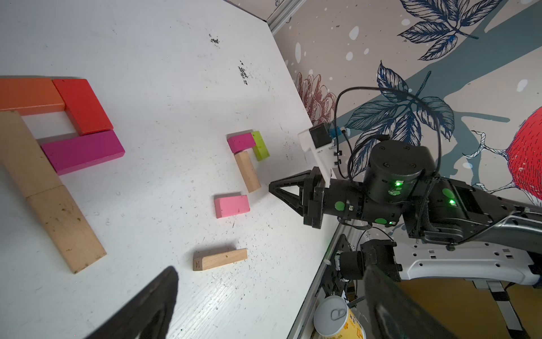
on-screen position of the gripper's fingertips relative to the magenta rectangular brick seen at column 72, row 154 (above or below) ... below
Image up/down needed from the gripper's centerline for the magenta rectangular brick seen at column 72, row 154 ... up
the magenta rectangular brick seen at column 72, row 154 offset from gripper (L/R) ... 20.0 cm to the left
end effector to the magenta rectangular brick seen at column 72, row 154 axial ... 11.4 cm
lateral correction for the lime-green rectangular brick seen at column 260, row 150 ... left
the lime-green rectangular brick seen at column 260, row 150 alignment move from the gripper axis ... 1.9 cm to the left and 7.2 cm down
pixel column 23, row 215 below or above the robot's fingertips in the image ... above
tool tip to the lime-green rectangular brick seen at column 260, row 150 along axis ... 32.5 cm
